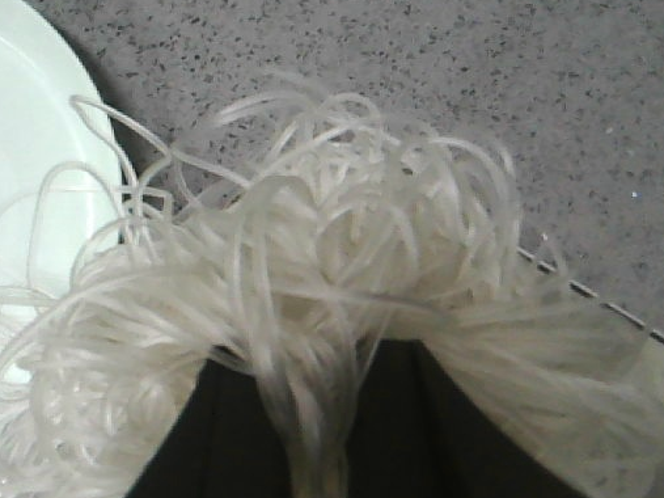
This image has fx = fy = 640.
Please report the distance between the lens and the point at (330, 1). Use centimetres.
24.6 centimetres.
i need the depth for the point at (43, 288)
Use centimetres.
19.6 centimetres.
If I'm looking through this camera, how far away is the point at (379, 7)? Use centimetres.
24.9 centimetres.
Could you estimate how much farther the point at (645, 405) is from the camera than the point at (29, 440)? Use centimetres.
3.8 centimetres.
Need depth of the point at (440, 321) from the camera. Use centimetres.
12.6 centimetres.
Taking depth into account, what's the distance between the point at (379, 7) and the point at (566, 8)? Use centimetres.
7.7 centimetres.
